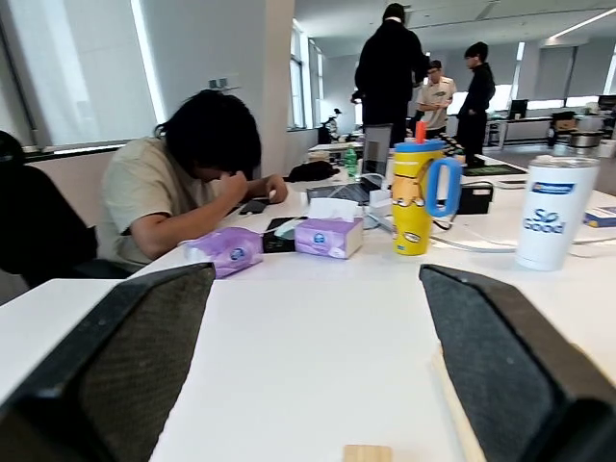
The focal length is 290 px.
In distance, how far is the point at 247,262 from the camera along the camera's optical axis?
1.868ft

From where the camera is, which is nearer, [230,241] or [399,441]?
[399,441]

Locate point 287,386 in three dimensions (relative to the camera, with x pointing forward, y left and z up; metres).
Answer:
(0.298, 0.027, -0.138)

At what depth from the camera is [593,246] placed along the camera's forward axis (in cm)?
53.4

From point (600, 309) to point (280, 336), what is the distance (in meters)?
0.410

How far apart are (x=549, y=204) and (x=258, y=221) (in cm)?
67.6

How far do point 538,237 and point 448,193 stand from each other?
15.4 cm

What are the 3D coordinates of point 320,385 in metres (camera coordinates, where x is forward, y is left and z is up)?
(0.296, -0.006, -0.136)

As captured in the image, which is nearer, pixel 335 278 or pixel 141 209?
pixel 335 278

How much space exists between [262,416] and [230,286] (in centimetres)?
27.9

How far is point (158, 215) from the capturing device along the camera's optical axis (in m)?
0.739

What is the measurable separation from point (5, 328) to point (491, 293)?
2.117 feet

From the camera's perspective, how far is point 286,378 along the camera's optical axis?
30.8 cm

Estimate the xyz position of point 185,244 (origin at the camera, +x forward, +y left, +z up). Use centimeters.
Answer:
(56.7, 25.1, 1.3)

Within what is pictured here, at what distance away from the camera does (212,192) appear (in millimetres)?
1038

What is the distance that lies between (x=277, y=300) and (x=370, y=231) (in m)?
0.350

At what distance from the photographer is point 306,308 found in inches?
16.87

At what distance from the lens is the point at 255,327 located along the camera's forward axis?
1.296ft

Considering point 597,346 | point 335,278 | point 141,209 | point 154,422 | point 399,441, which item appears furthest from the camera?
point 141,209

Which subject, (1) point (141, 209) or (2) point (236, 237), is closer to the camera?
(2) point (236, 237)

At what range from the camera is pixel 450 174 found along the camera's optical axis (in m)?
0.462

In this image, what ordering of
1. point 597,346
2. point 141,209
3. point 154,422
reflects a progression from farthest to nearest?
1. point 141,209
2. point 597,346
3. point 154,422

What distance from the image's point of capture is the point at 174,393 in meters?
0.072
